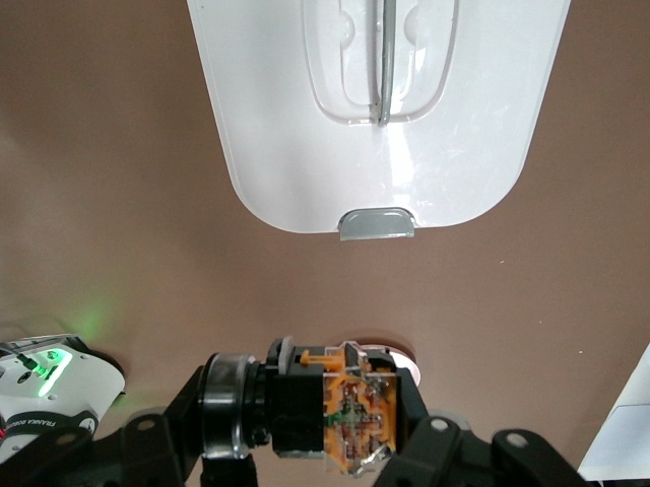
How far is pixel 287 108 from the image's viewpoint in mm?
280

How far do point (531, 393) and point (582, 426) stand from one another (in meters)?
0.209

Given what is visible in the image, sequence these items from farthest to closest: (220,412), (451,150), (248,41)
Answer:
1. (451,150)
2. (248,41)
3. (220,412)

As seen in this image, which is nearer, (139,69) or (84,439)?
(84,439)

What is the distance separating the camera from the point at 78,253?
0.559 m

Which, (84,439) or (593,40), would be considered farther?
(593,40)

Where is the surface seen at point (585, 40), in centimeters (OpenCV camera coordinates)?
(25.8, -20.9, 39.1)

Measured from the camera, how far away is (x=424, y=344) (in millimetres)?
687

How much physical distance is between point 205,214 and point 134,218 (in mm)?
97

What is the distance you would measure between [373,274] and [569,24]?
37.0cm

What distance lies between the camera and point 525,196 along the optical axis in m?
0.503

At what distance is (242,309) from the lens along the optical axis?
0.632 meters

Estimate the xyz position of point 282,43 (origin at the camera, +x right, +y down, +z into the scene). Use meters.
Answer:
(-0.029, -0.133, 0.254)

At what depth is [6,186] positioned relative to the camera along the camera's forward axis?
0.492 meters

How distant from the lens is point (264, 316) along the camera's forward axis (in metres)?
0.641

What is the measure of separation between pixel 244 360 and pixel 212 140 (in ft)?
1.224

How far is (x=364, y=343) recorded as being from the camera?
2.246 feet
